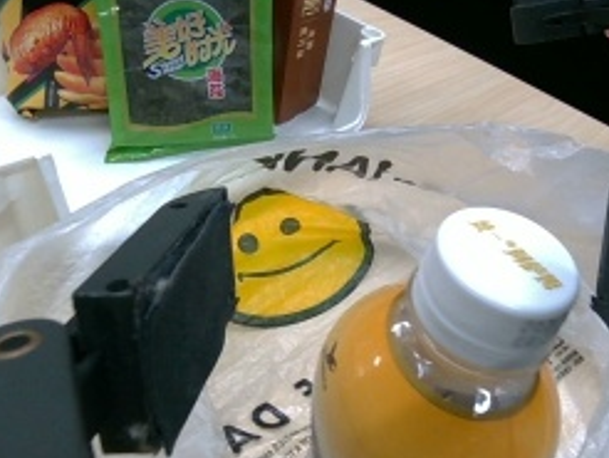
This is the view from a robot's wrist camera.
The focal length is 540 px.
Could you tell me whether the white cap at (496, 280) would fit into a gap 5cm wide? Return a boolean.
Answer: True
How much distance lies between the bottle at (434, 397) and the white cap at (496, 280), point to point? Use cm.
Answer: Approximately 3.0cm.
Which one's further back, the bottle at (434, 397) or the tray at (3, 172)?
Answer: The tray.
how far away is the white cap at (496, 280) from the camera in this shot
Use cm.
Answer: Approximately 9.9cm.
